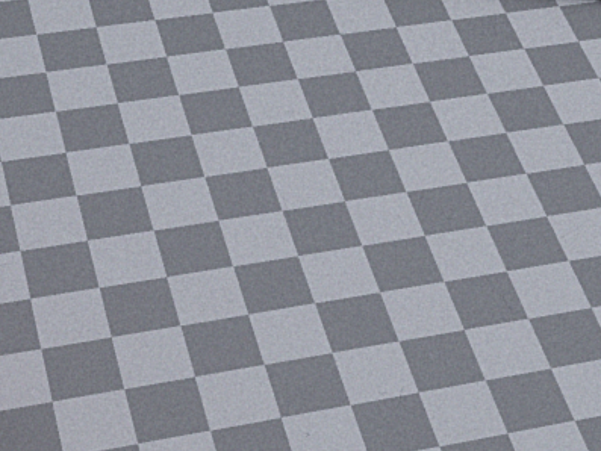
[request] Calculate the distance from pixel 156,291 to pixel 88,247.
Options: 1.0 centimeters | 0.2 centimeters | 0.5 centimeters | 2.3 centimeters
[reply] 2.3 centimeters
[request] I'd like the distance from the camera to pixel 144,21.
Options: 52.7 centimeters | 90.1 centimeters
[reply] 52.7 centimeters
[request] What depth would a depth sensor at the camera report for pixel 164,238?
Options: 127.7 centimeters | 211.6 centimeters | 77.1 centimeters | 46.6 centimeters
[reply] 46.6 centimeters
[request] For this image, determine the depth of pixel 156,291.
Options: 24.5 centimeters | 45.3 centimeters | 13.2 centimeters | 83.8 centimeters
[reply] 45.3 centimeters
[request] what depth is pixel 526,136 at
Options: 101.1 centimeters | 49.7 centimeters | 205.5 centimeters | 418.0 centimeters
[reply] 49.7 centimeters
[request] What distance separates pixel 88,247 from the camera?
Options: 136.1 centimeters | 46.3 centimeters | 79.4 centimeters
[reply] 46.3 centimeters
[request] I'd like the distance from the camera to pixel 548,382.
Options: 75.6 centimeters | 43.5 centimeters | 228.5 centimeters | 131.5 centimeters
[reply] 43.5 centimeters
